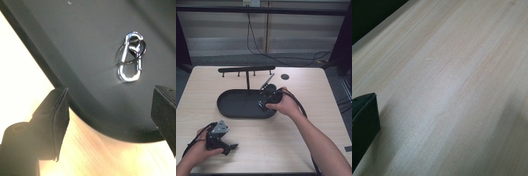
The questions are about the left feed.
1. What's the z-distance of the tray floor at pixel column 88, row 40 from the camera? [cm] Format: JSON
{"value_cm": 16.6}
2. Tell me how far into the scene pixel column 65, row 60 sits, measured from the camera. [cm] Format: JSON
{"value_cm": 16.7}
3. What distance is pixel column 62, row 124 from the camera at? [cm] Format: JSON
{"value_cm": 8.7}
4. What's the depth of pixel column 98, row 105 in this frame? [cm] Format: JSON
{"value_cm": 16.2}
